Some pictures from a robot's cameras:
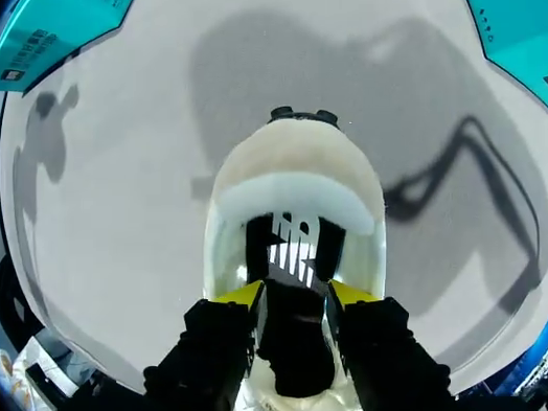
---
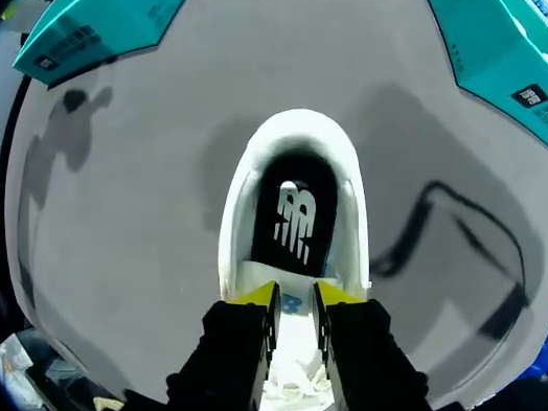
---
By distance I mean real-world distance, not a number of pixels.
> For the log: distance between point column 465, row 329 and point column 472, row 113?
About 0.299 meters.
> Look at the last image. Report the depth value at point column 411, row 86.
Depth: 0.192 meters.
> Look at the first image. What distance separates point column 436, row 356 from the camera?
Roughly 0.190 meters from the viewpoint.
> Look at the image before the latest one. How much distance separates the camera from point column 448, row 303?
Approximately 0.172 meters.
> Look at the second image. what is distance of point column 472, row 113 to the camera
About 0.184 meters from the camera.
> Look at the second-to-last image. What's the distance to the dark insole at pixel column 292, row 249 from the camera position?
Roughly 0.128 meters.
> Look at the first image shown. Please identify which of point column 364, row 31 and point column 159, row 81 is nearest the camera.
It's point column 364, row 31.
